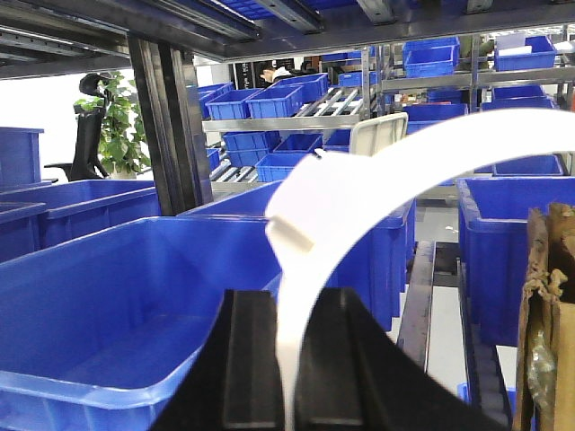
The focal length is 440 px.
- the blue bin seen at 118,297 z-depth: 0.631 m
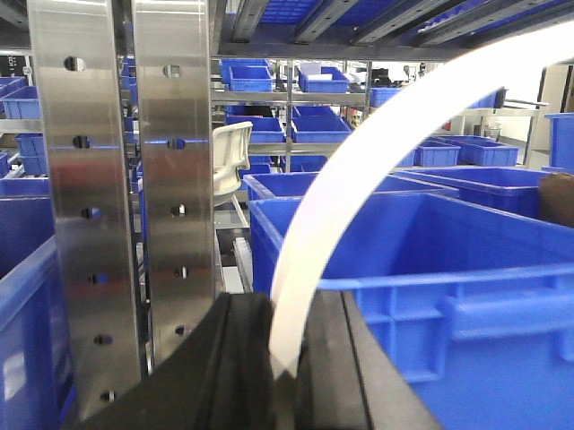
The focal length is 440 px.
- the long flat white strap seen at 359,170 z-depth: 0.096 m
